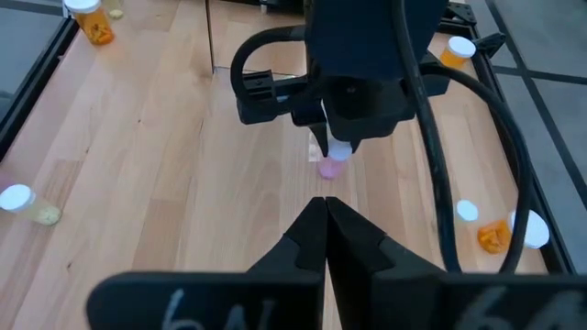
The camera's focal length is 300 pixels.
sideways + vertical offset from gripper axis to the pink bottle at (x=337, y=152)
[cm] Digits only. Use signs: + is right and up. 3.6, -4.2
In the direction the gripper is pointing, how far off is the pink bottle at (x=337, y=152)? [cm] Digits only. 20.4
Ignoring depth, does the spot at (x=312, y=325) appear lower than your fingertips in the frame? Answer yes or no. yes
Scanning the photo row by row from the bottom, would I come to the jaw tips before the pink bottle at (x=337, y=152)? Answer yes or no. yes
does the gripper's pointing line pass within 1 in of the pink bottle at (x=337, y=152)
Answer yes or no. no
